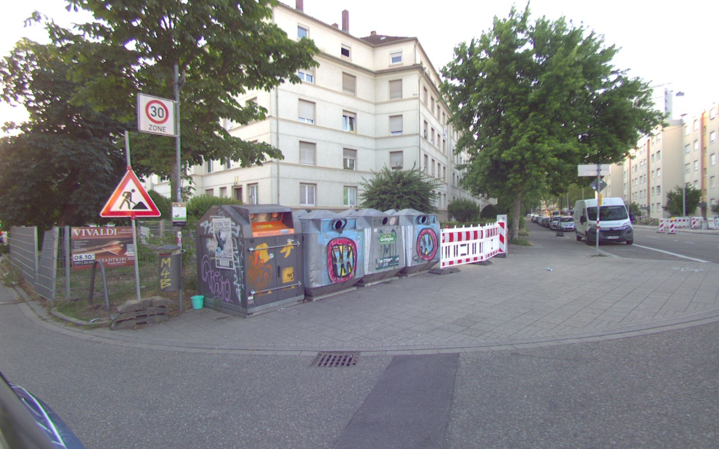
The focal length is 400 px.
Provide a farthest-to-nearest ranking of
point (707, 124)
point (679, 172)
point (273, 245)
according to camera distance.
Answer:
point (679, 172)
point (707, 124)
point (273, 245)

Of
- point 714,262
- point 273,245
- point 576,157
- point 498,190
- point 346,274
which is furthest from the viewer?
point 498,190

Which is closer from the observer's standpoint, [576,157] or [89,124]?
[89,124]

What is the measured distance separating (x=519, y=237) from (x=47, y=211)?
65.7ft

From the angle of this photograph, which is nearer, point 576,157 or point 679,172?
point 576,157

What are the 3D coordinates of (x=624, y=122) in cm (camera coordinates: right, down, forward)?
(1173, -439, 1745)

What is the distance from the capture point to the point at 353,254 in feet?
25.4

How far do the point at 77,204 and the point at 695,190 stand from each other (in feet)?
201

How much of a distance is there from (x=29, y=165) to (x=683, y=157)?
77.3 m

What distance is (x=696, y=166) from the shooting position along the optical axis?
55.8m

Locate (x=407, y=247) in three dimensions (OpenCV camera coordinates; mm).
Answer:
(1149, 535, 9349)

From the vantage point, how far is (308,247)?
7.03 meters

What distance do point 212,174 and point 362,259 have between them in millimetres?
28516

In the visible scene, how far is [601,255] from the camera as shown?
14.0 meters

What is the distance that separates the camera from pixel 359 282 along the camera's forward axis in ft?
27.8

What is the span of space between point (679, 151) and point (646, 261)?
65.4 metres

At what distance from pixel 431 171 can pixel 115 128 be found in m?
29.8

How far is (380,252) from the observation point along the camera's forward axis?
28.1 ft

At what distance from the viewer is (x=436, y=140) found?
4109cm

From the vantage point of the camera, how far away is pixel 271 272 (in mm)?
6584

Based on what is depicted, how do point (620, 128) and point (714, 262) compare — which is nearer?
point (714, 262)

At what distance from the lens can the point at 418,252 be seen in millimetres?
9489

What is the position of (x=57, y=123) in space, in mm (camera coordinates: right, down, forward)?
(-8856, -2882, 11601)
